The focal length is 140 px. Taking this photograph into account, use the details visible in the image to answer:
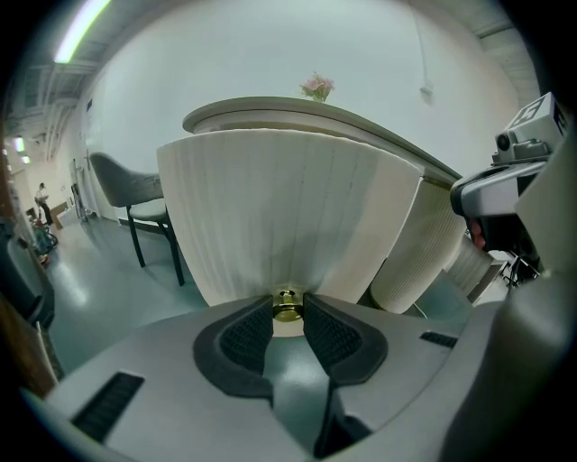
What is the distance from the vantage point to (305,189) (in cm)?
7.2

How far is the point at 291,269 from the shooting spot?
0.097 meters

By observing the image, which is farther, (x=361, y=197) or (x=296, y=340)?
(x=296, y=340)

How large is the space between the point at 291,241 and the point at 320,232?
0.064 feet

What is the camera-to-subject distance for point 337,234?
0.286 ft

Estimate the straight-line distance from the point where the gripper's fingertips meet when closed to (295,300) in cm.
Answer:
0.9

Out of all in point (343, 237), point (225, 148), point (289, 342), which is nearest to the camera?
point (225, 148)

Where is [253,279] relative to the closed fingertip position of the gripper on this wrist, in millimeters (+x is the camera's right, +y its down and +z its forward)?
(-34, -15, -11)

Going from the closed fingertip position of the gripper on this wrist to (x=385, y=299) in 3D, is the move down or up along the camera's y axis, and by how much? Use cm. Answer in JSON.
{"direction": "down", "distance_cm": 34.2}

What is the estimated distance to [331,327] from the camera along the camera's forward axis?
0.068 metres

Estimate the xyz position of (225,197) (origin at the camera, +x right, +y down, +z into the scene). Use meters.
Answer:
(-0.036, -0.019, 0.074)

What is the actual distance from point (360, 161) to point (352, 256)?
0.067 meters

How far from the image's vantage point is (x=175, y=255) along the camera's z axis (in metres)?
0.651

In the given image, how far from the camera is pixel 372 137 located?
0.187m

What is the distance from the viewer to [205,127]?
0.602ft

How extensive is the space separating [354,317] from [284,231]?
0.208 ft

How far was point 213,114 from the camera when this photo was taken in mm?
150

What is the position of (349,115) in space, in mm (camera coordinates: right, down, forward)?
(83, -154, 145)

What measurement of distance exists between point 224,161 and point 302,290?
0.336ft

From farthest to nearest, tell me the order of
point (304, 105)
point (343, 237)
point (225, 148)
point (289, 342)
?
point (289, 342), point (304, 105), point (343, 237), point (225, 148)

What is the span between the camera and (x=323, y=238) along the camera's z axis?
0.087 metres

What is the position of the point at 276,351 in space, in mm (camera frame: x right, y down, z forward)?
(-55, 578, 516)

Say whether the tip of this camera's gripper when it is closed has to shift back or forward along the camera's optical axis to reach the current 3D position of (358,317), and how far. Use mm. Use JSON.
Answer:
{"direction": "back", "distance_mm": 50}

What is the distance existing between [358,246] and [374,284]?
2.869 ft

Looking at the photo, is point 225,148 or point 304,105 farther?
point 304,105

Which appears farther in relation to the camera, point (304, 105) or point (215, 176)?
point (304, 105)

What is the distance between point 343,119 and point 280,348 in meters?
0.825
